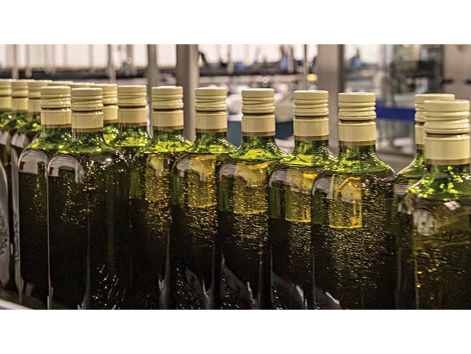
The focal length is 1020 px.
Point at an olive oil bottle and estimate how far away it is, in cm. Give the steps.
Position in the image: (198, 204)
Endpoints: (189, 308), (210, 87)
Span in the image = sqrt((210 - 189)^2 + (308 - 87)^2) = 222 px
True span: about 21.0 cm
Distance from the camera = focal length * true span / span in the image = 1020 * 21.0 / 222 = 96.5 cm
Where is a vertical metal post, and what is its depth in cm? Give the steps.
Position in the image: (331, 84)
Endpoints: (330, 44), (335, 152)
Span in the image = sqrt((335 - 330)^2 + (152 - 44)^2) = 108 px
True span: about 31.4 cm
Distance from the camera = focal length * true span / span in the image = 1020 * 31.4 / 108 = 296.6 cm
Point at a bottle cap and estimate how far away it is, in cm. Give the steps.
Position in the image: (55, 106)
Endpoints: (54, 85), (56, 126)
Span in the image = sqrt((56 - 54)^2 + (126 - 85)^2) = 41 px
True span: about 4.1 cm
Distance from the camera = focal length * true span / span in the image = 1020 * 4.1 / 41 = 102.0 cm
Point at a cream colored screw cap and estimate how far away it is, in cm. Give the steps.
Position in the image: (427, 97)
Endpoints: (414, 115), (450, 93)
Span in the image = sqrt((450 - 414)^2 + (115 - 93)^2) = 42 px
True span: about 3.7 cm
Distance from the camera = focal length * true span / span in the image = 1020 * 3.7 / 42 = 89.9 cm
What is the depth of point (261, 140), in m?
0.955
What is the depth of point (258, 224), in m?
0.940
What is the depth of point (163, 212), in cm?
98.8
